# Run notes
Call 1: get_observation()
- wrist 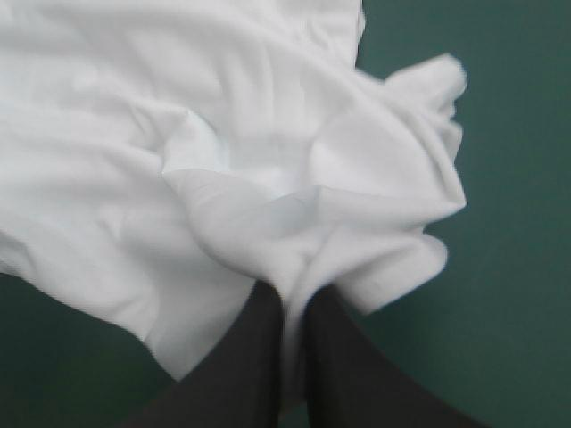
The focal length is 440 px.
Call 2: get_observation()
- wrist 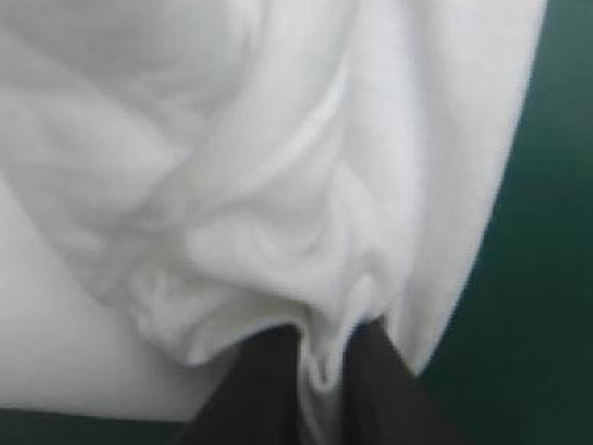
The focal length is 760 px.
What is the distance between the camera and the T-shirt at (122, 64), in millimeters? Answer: Approximately 105 mm.
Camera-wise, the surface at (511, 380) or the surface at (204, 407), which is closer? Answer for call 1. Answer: That would be the surface at (204, 407).
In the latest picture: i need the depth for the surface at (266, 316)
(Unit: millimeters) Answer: It's 111 mm away.
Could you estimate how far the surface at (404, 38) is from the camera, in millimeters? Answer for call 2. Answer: Looks like 107 mm.
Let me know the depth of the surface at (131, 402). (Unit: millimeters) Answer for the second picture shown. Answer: I'd estimate 125 mm.
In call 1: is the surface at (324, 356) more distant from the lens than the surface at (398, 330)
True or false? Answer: False
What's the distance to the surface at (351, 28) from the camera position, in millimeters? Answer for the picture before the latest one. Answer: I'd say 279 mm.
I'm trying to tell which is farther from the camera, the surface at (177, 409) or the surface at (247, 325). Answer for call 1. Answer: The farther one is the surface at (247, 325).
